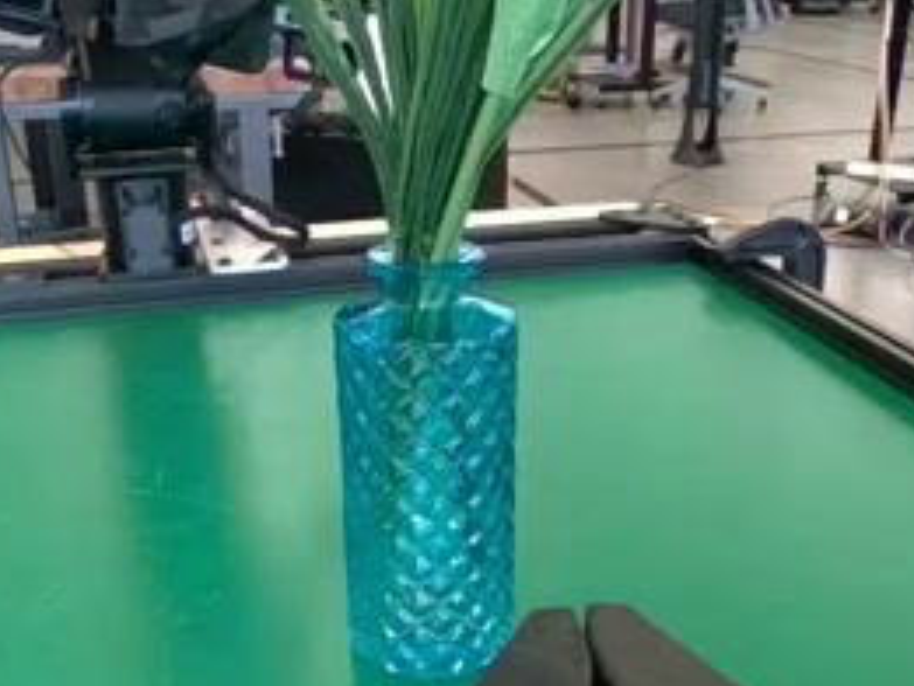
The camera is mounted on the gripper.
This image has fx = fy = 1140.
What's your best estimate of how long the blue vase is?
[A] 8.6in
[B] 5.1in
[B] 5.1in
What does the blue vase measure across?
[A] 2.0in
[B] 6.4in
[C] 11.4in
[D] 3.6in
[A] 2.0in
